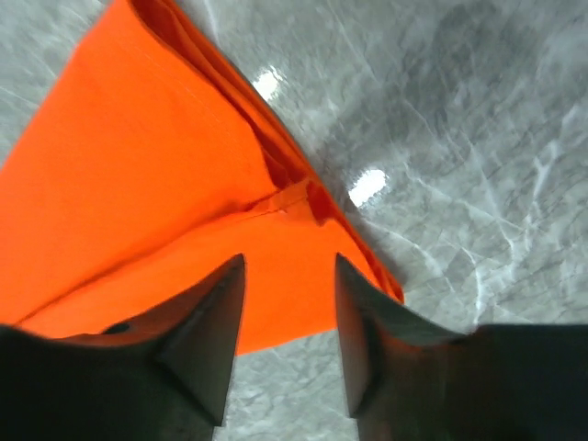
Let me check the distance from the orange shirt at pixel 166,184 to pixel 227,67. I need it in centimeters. 7.5
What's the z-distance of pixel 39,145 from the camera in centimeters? 20.3
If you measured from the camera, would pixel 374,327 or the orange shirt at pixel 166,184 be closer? pixel 374,327
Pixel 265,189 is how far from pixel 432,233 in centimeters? 9.0
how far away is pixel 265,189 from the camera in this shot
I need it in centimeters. 18.8
